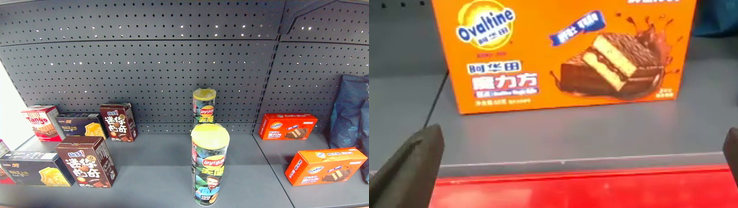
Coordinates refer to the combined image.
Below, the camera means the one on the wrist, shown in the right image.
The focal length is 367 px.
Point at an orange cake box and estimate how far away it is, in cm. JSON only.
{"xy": [562, 31], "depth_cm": 25.8}
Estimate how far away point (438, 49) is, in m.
0.405
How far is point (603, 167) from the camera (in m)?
0.251
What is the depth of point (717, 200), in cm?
25.4
